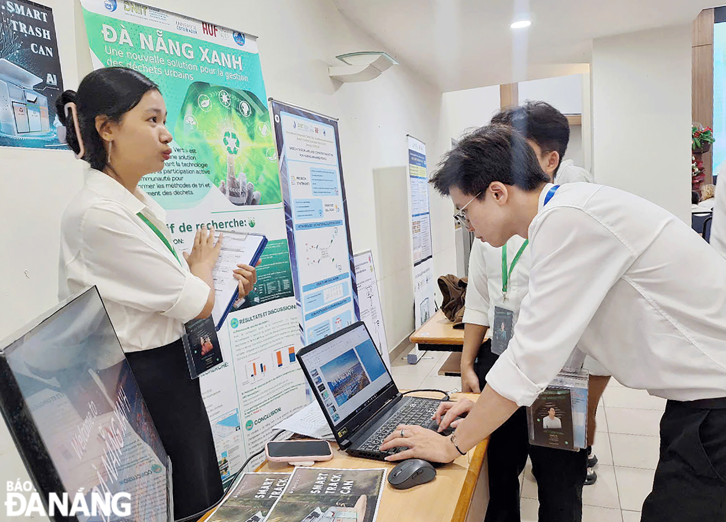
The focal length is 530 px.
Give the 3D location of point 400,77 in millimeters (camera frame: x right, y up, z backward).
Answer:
(374, 1815, -5223)

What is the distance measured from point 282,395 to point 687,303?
1.77 meters

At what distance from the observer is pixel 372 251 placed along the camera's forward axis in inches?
168

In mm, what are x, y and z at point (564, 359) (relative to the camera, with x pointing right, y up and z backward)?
(431, -210, -1130)

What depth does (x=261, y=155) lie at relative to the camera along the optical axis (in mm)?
2389

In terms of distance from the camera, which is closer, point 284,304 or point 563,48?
point 284,304

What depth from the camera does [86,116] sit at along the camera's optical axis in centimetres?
142

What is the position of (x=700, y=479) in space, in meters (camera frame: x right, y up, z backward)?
(0.70, -0.46, -1.10)

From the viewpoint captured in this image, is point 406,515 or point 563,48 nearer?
point 406,515

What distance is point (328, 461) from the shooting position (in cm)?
132

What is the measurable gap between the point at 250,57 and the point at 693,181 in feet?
15.8

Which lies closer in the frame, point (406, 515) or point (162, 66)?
point (406, 515)

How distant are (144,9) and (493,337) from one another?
1.72 meters

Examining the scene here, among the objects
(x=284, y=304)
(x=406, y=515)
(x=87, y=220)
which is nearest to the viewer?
(x=406, y=515)

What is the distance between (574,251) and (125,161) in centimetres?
117

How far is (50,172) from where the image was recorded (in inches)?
61.7

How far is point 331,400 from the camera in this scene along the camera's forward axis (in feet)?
4.48

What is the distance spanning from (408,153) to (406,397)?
365cm

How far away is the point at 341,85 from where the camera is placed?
12.5 feet

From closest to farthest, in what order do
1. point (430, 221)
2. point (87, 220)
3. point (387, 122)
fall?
point (87, 220) < point (387, 122) < point (430, 221)

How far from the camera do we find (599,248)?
3.62 ft

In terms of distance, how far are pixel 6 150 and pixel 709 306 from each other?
5.79 feet

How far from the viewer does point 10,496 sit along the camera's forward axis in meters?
1.41
